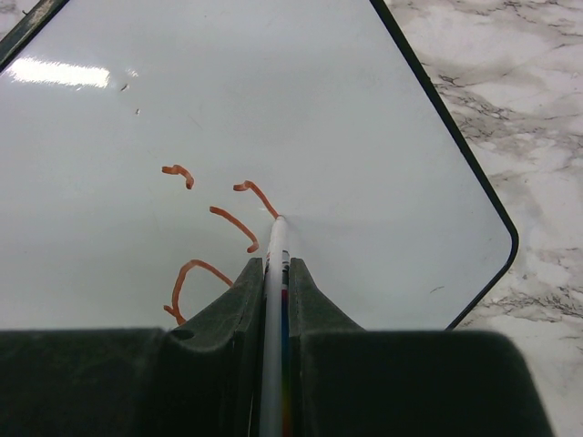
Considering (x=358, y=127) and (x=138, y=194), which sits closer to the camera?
(x=138, y=194)

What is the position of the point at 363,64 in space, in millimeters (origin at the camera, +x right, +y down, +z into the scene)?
(36, -80, 182)

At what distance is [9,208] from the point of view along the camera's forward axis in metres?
0.147

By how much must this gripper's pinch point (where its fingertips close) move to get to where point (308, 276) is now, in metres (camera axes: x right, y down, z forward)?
(0.011, 0.000, -0.023)

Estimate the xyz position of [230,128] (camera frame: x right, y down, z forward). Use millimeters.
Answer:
(-30, -43, 168)

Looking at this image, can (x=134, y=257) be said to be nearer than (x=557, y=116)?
Yes

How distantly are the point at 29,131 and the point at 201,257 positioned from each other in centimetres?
9.0

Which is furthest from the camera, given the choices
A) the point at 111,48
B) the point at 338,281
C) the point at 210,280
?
the point at 338,281

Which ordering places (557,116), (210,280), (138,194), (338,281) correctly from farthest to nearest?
(557,116), (338,281), (210,280), (138,194)

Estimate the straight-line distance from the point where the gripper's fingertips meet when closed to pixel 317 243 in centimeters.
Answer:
5.7

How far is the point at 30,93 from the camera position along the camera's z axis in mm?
138

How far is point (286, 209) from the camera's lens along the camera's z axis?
0.190m

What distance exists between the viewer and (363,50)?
0.589ft

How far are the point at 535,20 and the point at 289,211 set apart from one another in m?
0.307

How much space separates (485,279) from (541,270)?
5.5cm

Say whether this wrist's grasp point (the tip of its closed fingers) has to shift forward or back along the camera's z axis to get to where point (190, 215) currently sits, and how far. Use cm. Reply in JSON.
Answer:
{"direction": "forward", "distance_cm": 2.5}

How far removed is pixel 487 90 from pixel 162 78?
0.933 feet

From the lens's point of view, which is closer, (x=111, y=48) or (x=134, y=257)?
(x=111, y=48)

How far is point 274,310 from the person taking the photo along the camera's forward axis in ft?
0.372

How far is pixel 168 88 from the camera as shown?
154 mm

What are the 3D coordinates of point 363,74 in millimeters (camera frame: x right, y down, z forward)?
(36, -75, 183)

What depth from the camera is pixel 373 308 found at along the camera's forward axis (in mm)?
232

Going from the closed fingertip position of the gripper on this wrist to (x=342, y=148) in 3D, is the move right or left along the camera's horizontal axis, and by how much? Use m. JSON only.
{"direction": "right", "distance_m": 0.032}

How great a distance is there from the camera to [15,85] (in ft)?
0.444

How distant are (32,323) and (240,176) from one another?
120 millimetres

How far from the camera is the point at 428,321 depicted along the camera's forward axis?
25.5 cm

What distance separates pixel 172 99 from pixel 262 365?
0.118m
